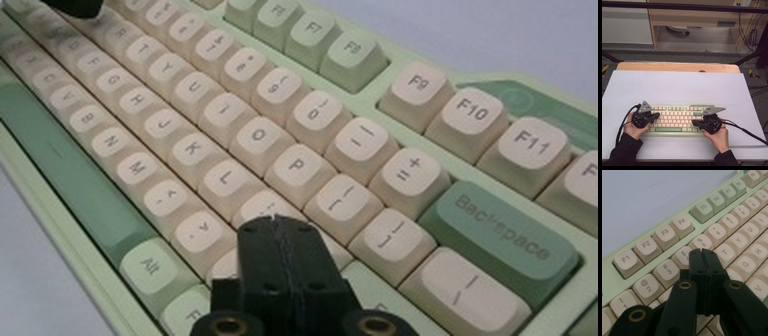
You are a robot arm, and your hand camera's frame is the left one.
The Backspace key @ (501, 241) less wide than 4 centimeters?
Yes
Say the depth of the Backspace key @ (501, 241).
Roughly 11.5 centimeters
